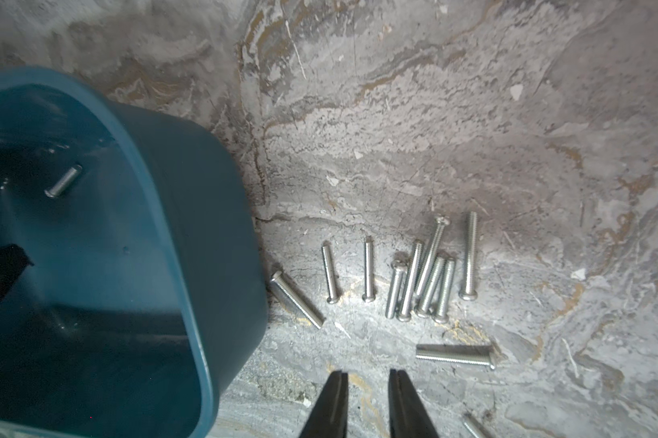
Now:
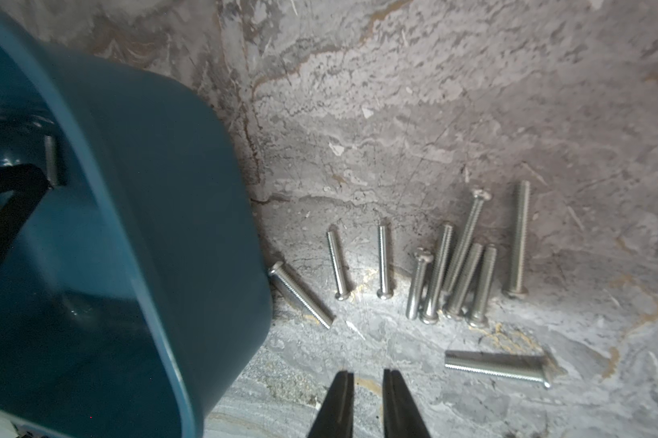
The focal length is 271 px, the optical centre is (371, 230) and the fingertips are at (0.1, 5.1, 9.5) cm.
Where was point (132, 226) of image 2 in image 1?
[179, 240]
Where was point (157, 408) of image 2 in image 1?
[160, 404]
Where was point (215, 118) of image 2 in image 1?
[229, 150]
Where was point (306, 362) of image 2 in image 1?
[297, 361]
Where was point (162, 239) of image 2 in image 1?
[196, 250]
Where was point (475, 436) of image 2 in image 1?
[440, 417]
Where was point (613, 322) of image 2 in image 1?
[537, 316]
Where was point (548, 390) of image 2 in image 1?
[494, 372]
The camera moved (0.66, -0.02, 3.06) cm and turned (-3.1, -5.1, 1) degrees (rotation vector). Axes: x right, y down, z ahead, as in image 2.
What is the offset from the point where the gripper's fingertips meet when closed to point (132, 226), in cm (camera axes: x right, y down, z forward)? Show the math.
Match in image 1: (179, 240)
Lens distortion: small
Without the rotation = (179, 240) rotated by (3.1, 5.1, -1) degrees = (213, 228)
Parallax in x = 213 − 132 = 81 px
Pixels from centre = 213 − 371 = -158 px
Depth = (focal length × move right − pixels from centre × move ahead) / parallax = (271 × 0.66 − (-158) × 3.06) / 81 = (178.86 − (-483.48)) / 81 = 662.34 / 81 = 8.2 cm
Right of the camera = (x − centre x) × depth / focal length = (132 − 371) × 8.2 / 271 = -7.2 cm
Down from the camera = (y − centre y) × depth / focal length = (226 − 230) × 8.2 / 271 = -0.1 cm
From the fingertips = (right, down, depth) − fingertips = (-7.2, -0.1, 8.2) − (0.1, 5.1, 9.5) = (-7.3, -5.2, -1.3) cm
Would the fingertips close on that exact spot? no
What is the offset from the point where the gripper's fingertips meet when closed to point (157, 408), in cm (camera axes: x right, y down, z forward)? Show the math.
Match in image 1: (160, 404)
Lens distortion: small
Without the rotation = (160, 404) rotated by (3.1, 5.1, -1) degrees = (205, 378)
Parallax in x = 205 − 157 = 48 px
Pixels from centre = 205 − 371 = -166 px
Depth = (focal length × move right − pixels from centre × move ahead) / parallax = (271 × 0.66 − (-166) × 3.06) / 48 = (178.86 − (-507.96)) / 48 = 686.82 / 48 = 14.3 cm
Right of the camera ≈ -11.3 cm
Down from the camera ≈ 8.8 cm
From the fingertips = (right, down, depth) − fingertips = (-11.3, 8.8, 14.3) − (0.1, 5.1, 9.5) = (-11.4, 3.7, 4.8) cm
Would the fingertips close on that exact spot? no
